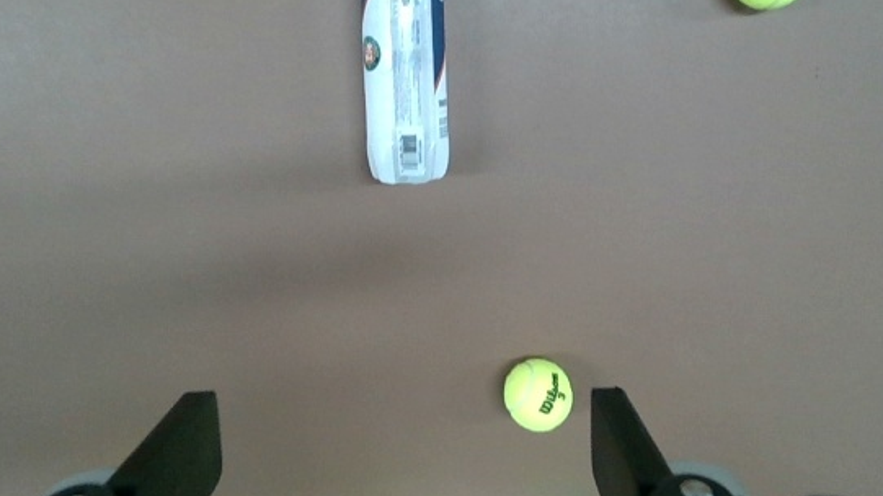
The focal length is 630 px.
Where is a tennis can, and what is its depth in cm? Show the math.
Location: (403, 61)
Endpoints: (363, 61), (445, 59)
Apparent size = √((445 - 363)² + (61 - 59)²) = 82 px
Real size ≈ 7.1 cm
Depth = focal length × real size / apparent size = 630 × 7.1 / 82 = 54.5 cm
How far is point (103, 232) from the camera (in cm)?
64.2
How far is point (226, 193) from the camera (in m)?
0.63
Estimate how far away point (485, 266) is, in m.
0.64
